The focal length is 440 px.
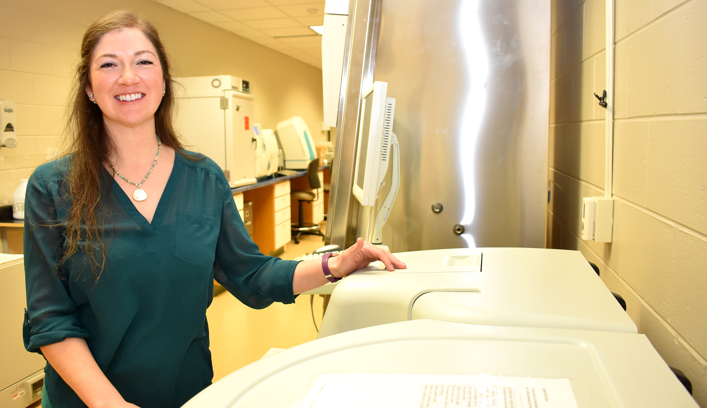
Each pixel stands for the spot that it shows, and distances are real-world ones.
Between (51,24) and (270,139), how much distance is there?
213 cm

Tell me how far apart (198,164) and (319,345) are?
2.15 ft

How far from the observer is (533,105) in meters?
1.60

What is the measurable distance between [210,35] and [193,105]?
2.04 meters

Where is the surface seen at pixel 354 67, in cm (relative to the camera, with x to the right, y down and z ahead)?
(0, -56, 181)

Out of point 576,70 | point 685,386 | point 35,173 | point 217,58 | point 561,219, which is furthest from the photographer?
point 217,58

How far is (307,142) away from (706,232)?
5.06m

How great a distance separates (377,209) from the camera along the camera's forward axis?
5.95 ft

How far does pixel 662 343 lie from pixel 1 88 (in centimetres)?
369

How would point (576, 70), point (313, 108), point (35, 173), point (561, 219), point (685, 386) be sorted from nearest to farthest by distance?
point (685, 386) < point (35, 173) < point (576, 70) < point (561, 219) < point (313, 108)

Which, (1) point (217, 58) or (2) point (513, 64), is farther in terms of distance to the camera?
(1) point (217, 58)

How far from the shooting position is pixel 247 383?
54 cm

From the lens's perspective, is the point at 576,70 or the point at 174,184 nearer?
the point at 174,184

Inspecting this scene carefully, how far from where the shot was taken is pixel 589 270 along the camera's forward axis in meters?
0.87

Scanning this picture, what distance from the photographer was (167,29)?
4.53 metres

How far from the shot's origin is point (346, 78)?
1.84 metres

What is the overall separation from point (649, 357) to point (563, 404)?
17cm

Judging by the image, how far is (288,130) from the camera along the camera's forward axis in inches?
214

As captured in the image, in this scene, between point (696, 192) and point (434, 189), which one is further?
point (434, 189)

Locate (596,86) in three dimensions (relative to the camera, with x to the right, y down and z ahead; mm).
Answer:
(726, -352, 1313)

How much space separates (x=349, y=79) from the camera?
1.83 metres

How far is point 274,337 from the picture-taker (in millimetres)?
2871

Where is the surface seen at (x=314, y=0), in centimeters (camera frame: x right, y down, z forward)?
(-40, -208, 450)
